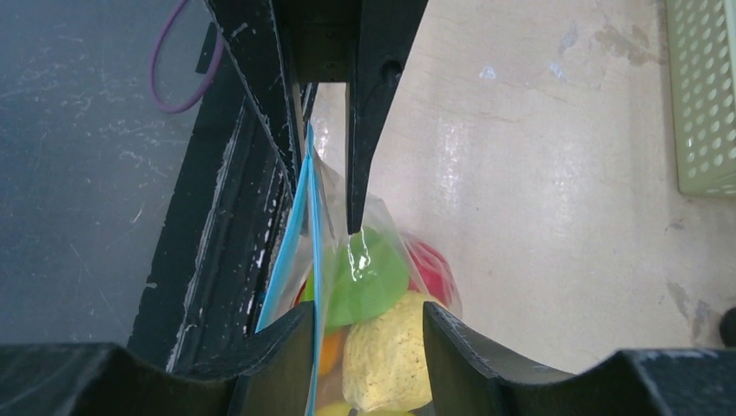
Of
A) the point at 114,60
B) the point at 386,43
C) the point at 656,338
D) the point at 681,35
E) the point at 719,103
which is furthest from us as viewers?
the point at 114,60

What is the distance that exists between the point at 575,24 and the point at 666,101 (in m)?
0.123

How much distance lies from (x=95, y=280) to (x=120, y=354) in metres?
0.431

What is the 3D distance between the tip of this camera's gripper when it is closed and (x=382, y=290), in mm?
84

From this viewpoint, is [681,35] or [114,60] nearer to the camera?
[681,35]

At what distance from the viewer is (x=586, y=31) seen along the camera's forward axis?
1.309 ft

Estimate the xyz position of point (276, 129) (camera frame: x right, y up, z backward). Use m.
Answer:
(-0.038, 0.032, -0.146)

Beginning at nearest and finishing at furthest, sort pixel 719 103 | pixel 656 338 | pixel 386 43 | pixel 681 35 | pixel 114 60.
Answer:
pixel 386 43 < pixel 719 103 < pixel 656 338 < pixel 681 35 < pixel 114 60

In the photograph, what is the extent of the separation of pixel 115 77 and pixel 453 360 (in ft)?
1.647

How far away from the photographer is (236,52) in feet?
0.415

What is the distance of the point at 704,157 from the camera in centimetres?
32.0

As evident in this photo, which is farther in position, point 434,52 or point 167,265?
point 434,52

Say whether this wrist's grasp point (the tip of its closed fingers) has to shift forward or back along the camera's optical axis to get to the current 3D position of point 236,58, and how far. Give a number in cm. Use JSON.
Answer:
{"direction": "back", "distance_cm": 1.8}

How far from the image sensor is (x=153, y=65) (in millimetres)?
427

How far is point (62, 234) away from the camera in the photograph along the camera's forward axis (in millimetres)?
391

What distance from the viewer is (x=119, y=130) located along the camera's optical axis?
41.3 cm

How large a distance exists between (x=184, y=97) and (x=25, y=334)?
28.8 centimetres

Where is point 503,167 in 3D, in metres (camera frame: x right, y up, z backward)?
(0.129, 0.045, -0.375)

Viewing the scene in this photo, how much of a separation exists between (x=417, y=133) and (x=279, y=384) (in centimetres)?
33.8

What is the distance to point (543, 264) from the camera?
0.352 meters

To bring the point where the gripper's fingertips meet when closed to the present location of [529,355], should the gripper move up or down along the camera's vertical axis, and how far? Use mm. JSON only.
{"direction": "down", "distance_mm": 93}

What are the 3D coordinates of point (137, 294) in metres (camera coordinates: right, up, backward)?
(-0.236, -0.081, -0.371)

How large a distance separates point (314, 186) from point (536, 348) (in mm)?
280

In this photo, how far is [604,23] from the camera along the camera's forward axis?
1.309 ft

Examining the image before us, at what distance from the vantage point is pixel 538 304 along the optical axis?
1.131 feet

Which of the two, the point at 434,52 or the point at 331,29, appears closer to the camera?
the point at 331,29

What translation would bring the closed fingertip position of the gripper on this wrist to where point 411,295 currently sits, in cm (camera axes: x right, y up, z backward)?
(2.7, -1.9, -10.5)
